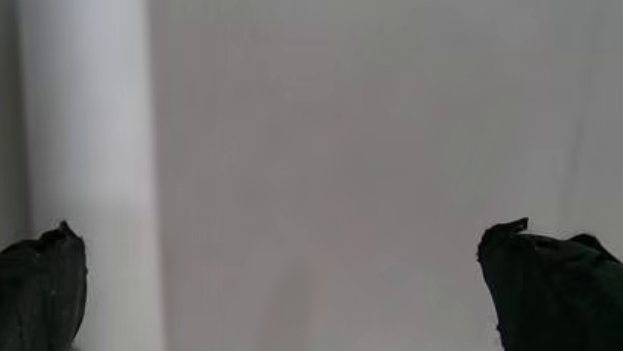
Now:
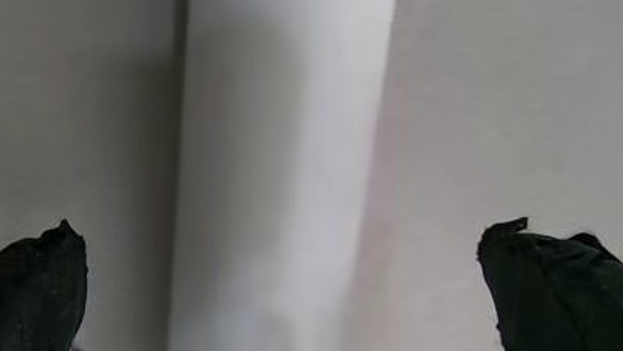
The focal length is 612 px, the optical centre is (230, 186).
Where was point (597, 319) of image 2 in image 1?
on the gripper
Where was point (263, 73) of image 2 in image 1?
out of view
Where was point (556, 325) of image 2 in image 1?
on the gripper
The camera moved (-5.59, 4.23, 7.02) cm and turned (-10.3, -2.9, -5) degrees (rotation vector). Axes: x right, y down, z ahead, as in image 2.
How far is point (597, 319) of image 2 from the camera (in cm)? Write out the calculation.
In image 1: it moves with the camera, so can't triangulate
Depth ≈ 7.2 cm
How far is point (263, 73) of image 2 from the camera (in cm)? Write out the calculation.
In image 1: out of view, so can't triangulate
Depth ≈ 10.4 cm
